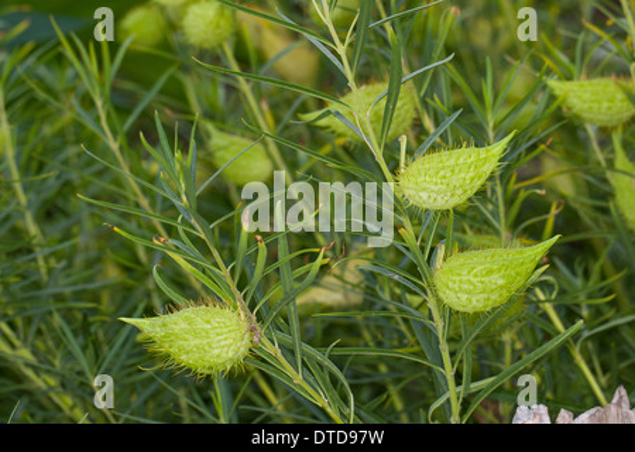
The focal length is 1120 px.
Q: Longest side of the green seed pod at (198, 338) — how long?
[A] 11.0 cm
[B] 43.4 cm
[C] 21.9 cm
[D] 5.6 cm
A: D
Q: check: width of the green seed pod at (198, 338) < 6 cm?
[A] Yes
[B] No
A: A
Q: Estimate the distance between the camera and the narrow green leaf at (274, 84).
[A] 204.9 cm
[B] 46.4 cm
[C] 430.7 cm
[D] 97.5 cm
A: B
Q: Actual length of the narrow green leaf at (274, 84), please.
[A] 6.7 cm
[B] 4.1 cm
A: A
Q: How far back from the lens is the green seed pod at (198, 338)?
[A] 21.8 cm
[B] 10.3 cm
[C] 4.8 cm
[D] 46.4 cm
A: D
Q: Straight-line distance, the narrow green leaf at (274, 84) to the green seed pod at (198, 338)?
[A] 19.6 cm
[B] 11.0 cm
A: B
